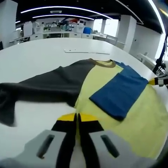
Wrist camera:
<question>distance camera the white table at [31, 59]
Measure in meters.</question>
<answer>Roughly 0.254 m</answer>
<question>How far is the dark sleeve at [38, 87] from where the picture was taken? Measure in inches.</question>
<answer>Roughly 5.1 in</answer>
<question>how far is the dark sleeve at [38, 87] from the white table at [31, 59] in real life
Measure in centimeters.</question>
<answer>Roughly 21.9 cm</answer>
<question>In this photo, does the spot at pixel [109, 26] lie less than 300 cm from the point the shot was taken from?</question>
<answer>No</answer>
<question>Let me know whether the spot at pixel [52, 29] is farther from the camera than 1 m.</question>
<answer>Yes</answer>
